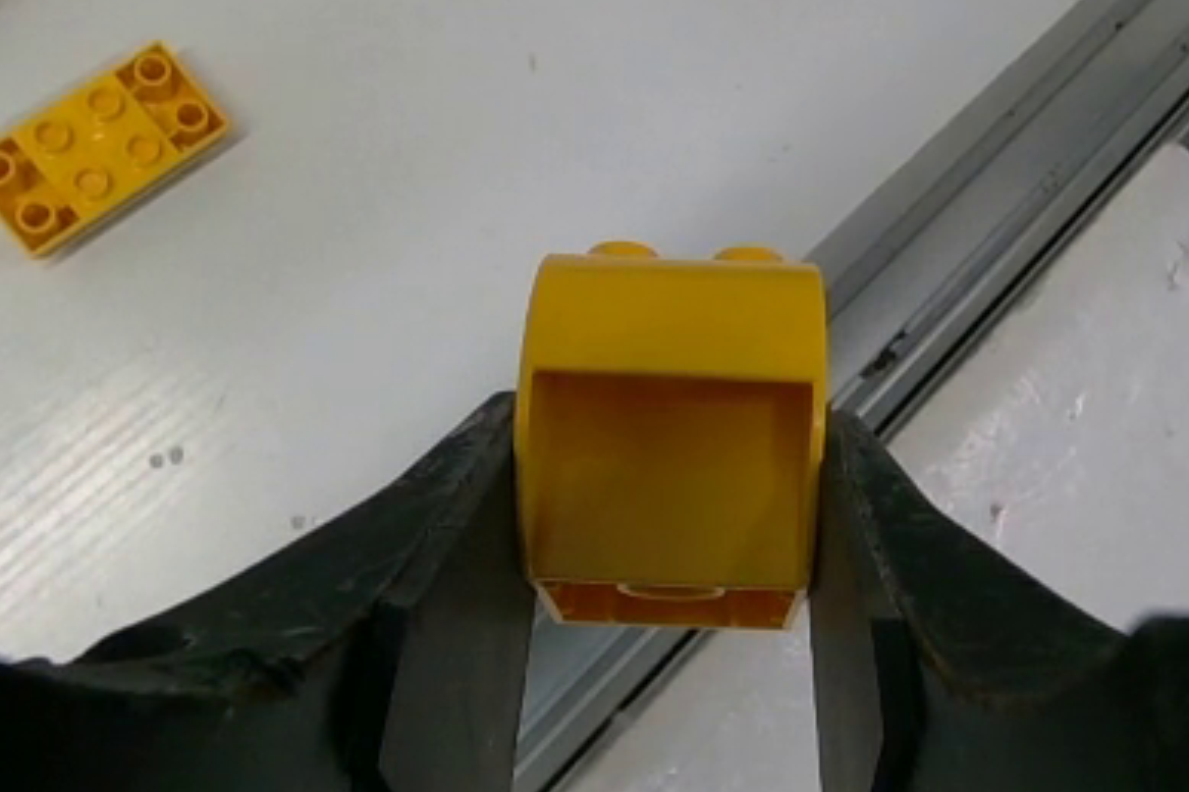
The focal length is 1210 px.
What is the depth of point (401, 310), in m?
0.368
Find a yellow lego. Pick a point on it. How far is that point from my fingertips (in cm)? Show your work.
Where the fingertips would meet: at (672, 430), depth ~ 14.9 cm
Yellow lego: at (87, 160), depth ~ 32.4 cm
Ahead = object depth - fingertip depth = 32.4 - 14.9 = 17.5 cm
Right of the fingertips ~ -16.6 cm
Down from the fingertips ~ -5.3 cm
Total distance = sqrt(ahead**2 + right**2 + down**2) = sqrt(17.5**2 + (-16.6)**2 + (-5.3)**2) = 24.7 cm
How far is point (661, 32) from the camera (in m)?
0.415
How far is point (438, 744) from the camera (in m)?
0.097
